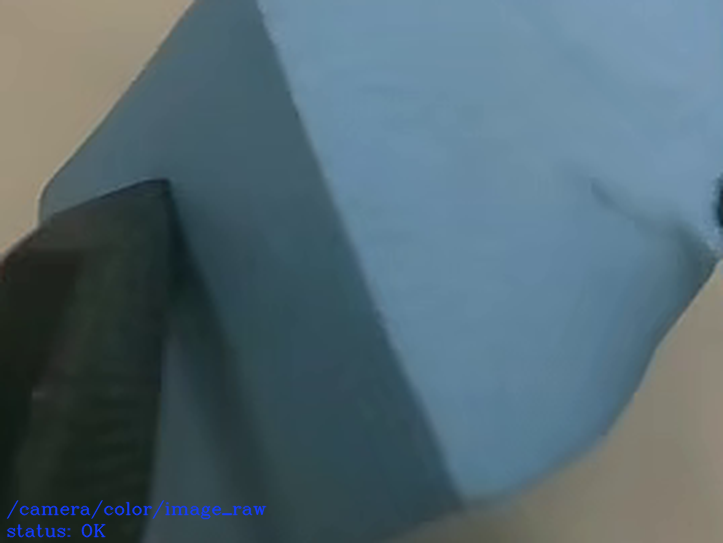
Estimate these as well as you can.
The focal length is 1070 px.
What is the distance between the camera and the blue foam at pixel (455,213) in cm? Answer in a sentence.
Measured from the camera, the blue foam at pixel (455,213) is 8.8 cm away.
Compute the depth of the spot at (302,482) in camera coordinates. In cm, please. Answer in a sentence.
From the lens, the spot at (302,482) is about 9.2 cm away.
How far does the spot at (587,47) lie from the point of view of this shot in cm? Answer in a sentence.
From where the picture was taken, the spot at (587,47) is about 10.3 cm away.
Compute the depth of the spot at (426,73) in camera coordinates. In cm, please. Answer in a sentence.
Seen from the camera, the spot at (426,73) lies at a depth of 9.0 cm.
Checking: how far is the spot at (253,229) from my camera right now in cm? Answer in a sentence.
The z-distance from the camera to the spot at (253,229) is 9.1 cm.
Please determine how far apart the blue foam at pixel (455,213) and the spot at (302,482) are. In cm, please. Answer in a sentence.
A straight line from the blue foam at pixel (455,213) to the spot at (302,482) would be 2.6 cm long.
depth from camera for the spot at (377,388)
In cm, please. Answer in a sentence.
The spot at (377,388) appears at a camera distance of 8.5 cm.
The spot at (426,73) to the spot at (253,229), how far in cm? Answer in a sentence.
As the crow flies, the spot at (426,73) to the spot at (253,229) is 2.0 cm.
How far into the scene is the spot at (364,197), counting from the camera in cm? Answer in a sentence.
Relative to the camera, the spot at (364,197) sits at a depth of 8.5 cm.
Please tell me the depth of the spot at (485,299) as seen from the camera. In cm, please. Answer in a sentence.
From the viewpoint of this photo, the spot at (485,299) is 8.7 cm away.
